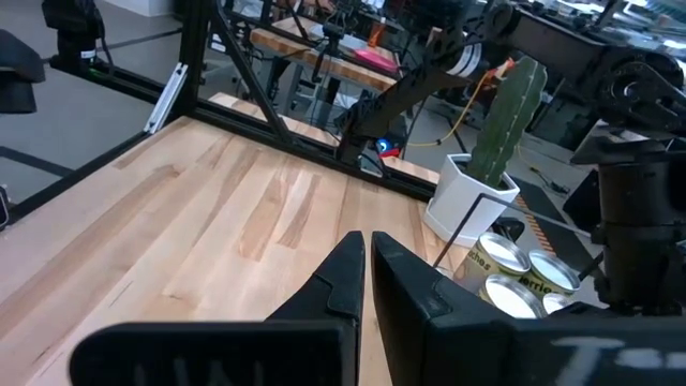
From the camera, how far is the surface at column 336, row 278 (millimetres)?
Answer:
I'd say 74 mm.
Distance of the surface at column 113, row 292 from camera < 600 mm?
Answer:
Yep
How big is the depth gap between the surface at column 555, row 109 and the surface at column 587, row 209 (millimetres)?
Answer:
The gap is 1795 mm.
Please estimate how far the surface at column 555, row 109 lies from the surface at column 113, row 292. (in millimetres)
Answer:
I'd say 5980 mm.
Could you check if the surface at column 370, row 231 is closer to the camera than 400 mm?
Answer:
Nope
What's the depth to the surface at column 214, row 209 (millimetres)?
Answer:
Close to 531 mm.
